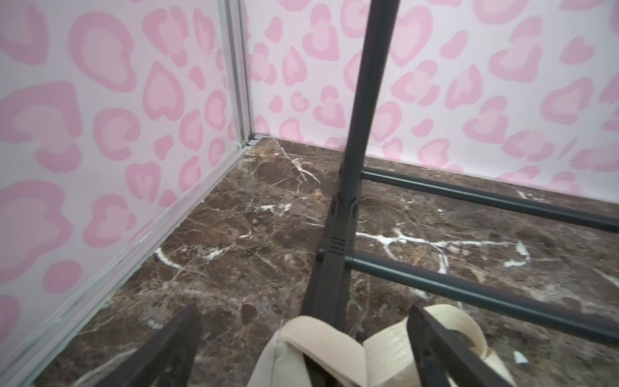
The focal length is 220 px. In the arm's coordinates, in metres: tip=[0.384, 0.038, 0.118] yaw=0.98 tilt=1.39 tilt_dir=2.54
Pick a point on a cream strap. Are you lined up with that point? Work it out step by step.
Cream strap: at (342, 356)
Going straight down, the gripper lands at: (297, 367)
Error right in the picture ~ 0.029 m
Error up in the picture ~ 0.005 m
Picture right, in the arm's axes = (cos(yaw), sin(yaw)) = (cos(0.98), sin(0.98)) = (0.557, 0.830)
Picture up, in the arm's axes = (-sin(yaw), cos(yaw)) = (-0.830, 0.557)
Move = error right * picture right + error up * picture up = 0.029 * (0.557, 0.830) + 0.005 * (-0.830, 0.557) = (0.012, 0.027) m
Target = tip + move = (0.384, 0.038) + (0.012, 0.027) = (0.396, 0.065) m
Distance to move = sqrt(0.012**2 + 0.027**2) = 0.030 m
Lined up (within 0.02 m)? 0.030 >= 0.02, so no
